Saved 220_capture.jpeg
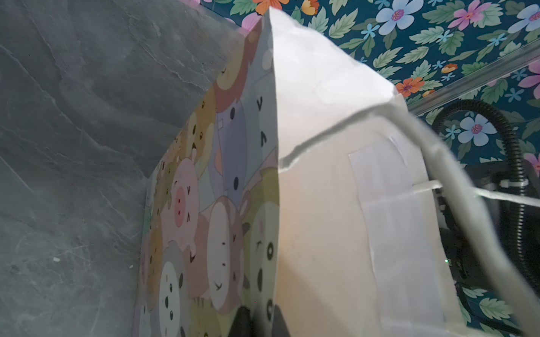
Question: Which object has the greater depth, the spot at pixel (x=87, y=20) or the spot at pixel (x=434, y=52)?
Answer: the spot at pixel (x=434, y=52)

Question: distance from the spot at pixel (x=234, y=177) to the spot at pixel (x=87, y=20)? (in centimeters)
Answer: approx. 36.9 centimeters

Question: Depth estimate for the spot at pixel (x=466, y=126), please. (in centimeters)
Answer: approx. 72.8 centimeters

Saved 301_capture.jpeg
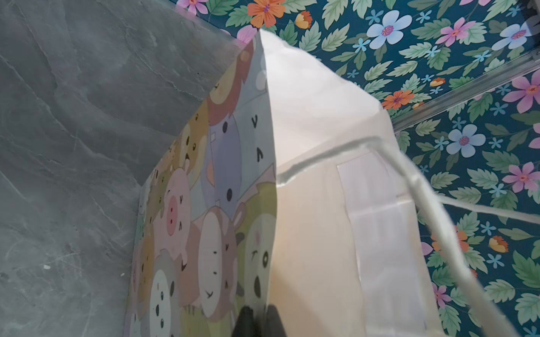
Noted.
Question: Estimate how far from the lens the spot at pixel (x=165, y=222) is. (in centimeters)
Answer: approx. 18.1 centimeters

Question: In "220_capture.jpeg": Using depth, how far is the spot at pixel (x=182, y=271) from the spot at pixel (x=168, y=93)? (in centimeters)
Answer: approx. 28.5 centimeters

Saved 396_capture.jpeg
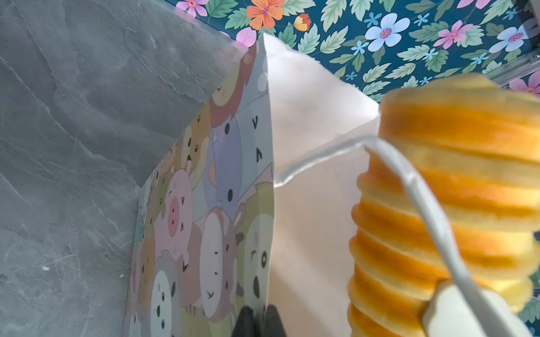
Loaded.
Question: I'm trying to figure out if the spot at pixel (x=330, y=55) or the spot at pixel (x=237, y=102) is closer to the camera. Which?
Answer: the spot at pixel (x=237, y=102)

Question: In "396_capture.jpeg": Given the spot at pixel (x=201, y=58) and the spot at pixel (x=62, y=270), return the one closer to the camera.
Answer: the spot at pixel (x=62, y=270)

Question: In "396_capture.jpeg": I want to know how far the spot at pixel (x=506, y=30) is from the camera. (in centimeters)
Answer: approx. 57.6 centimeters

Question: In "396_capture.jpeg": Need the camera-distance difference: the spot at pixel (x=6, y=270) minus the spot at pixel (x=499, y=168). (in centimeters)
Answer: approx. 15.7 centimeters

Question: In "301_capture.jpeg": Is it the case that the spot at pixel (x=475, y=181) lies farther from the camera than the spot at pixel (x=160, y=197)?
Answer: yes

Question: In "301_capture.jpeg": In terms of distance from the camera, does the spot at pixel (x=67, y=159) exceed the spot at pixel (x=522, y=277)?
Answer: no

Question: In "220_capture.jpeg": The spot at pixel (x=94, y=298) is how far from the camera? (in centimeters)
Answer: approx. 25.4 centimeters

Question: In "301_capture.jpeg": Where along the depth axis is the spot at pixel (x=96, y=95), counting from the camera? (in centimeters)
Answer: approx. 32.4 centimeters

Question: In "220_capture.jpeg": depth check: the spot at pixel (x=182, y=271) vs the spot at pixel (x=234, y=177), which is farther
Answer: the spot at pixel (x=182, y=271)

